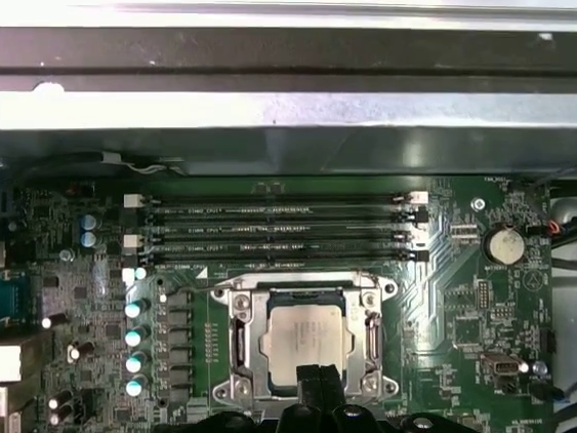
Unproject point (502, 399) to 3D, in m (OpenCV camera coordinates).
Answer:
(0.123, 0.105, 0.227)

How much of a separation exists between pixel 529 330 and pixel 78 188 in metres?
0.265

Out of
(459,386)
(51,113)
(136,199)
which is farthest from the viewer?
(459,386)

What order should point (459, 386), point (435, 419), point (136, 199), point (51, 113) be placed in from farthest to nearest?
point (459, 386) > point (136, 199) > point (435, 419) > point (51, 113)

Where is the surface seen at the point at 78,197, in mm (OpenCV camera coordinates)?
(-114, -10, 221)

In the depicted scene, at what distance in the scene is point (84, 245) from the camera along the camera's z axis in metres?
0.213

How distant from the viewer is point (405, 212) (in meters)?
0.219

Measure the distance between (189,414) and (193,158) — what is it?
5.46 inches

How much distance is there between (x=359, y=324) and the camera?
217 millimetres

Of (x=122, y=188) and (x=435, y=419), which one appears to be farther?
(x=122, y=188)

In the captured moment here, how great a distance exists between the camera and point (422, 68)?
0.076m

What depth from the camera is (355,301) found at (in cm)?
21.8

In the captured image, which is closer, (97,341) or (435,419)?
(435,419)

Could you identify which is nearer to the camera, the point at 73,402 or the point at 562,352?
the point at 73,402

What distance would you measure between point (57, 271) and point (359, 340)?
167mm

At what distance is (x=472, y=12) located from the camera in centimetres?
25.3

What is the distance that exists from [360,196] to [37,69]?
0.569ft

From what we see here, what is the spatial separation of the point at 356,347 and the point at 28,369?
0.541 feet

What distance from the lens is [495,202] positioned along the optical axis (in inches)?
9.05

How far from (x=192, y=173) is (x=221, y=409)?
130 mm

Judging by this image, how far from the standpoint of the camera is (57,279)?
0.219 meters

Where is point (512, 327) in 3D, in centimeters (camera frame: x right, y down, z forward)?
(12.9, 6.4, 22.9)

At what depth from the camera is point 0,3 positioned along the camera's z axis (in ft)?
0.794
